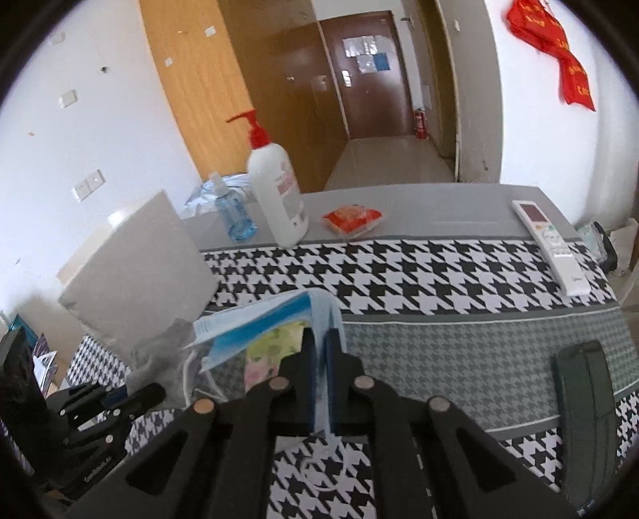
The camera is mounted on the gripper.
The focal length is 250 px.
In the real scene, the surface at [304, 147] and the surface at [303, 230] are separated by 67.5 in, point to point.
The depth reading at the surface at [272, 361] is 7.8 in.
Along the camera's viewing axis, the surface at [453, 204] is 13.3 in out.
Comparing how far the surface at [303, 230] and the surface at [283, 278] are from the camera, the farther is the surface at [303, 230].
